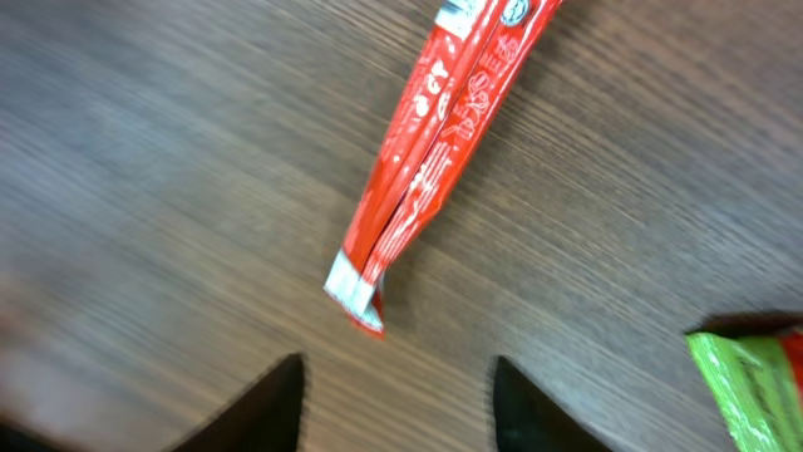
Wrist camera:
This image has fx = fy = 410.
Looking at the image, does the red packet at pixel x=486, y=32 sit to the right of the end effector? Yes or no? yes
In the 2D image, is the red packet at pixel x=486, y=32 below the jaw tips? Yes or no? no
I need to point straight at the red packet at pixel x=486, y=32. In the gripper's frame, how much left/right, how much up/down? right: 24 millimetres / up: 73 millimetres
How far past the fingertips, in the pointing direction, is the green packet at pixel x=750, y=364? 37 millimetres
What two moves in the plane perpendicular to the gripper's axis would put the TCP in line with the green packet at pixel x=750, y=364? right: 124 millimetres / down: 32 millimetres
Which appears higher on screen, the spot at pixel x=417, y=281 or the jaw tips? the spot at pixel x=417, y=281
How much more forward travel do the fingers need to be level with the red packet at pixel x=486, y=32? 51 millimetres
